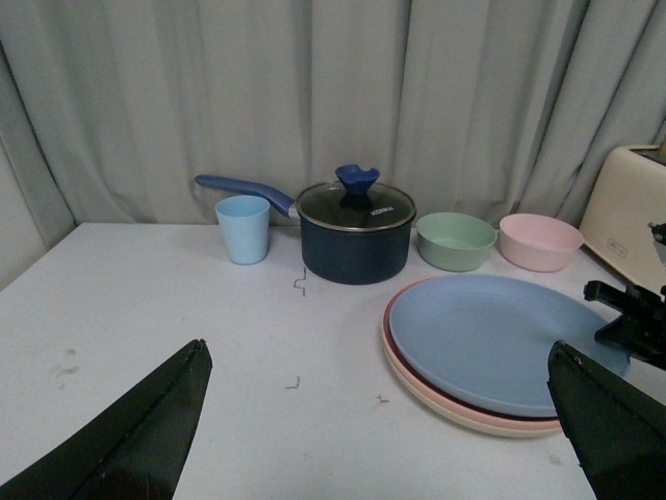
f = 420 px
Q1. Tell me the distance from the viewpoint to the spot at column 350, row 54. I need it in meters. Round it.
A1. 0.55 m

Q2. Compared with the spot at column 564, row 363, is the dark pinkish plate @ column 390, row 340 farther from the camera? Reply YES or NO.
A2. YES

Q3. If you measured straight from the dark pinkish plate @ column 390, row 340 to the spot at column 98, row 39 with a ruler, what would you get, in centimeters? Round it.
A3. 53 cm

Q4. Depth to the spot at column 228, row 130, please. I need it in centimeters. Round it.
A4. 60 cm

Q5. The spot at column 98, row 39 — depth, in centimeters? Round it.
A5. 54 cm

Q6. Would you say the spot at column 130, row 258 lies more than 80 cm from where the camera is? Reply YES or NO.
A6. NO

